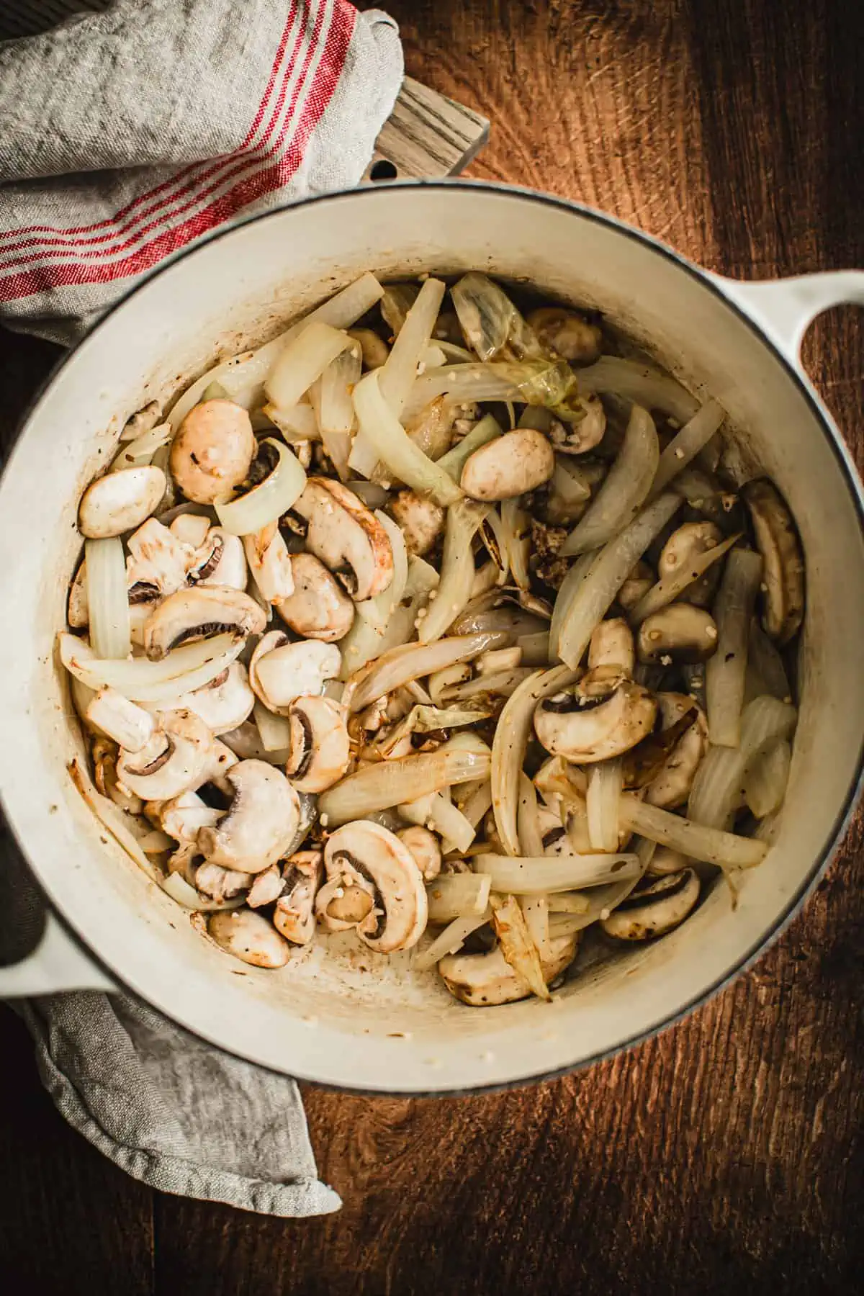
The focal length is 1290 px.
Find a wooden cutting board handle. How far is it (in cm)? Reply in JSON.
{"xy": [426, 136], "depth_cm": 42.8}
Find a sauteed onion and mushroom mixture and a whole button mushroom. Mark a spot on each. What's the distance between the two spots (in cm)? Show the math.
Sauteed onion and mushroom mixture: pixel (433, 641), depth ≈ 42.7 cm
Whole button mushroom: pixel (212, 451), depth ≈ 40.9 cm
Difference in the image plane ≈ 9.2 cm
Depth difference = 42.7 - 40.9 = 1.8 cm
Straight-line distance = √(difference in the image plane² + depth difference²) = √(9.2² + 1.8²) = 9.4 cm
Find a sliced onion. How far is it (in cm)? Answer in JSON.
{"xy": [731, 646], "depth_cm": 41.3}
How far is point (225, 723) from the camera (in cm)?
42.9
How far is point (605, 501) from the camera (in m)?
0.421
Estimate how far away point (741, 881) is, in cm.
39.8
